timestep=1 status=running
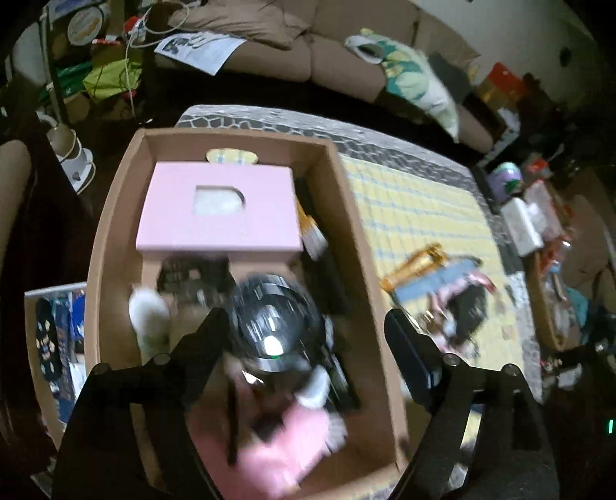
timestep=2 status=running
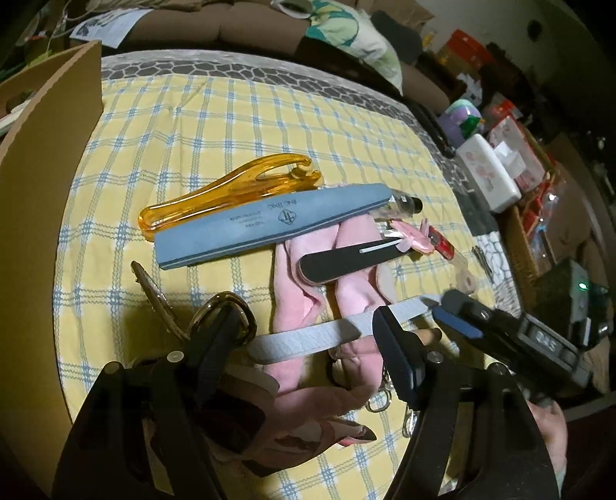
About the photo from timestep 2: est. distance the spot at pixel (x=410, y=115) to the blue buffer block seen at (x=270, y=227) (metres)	0.519
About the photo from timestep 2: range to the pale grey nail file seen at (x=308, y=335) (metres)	0.128
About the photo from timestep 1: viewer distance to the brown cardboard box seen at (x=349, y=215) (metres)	0.220
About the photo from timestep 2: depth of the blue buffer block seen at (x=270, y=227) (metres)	0.142
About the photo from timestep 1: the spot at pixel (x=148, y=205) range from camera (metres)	0.205
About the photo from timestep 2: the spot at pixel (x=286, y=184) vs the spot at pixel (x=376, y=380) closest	spot at pixel (x=376, y=380)
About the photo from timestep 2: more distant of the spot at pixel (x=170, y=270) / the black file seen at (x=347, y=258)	black file seen at (x=347, y=258)
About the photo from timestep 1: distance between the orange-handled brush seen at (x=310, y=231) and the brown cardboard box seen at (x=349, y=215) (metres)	0.045
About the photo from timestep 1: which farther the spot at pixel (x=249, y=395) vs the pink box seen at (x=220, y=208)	pink box seen at (x=220, y=208)
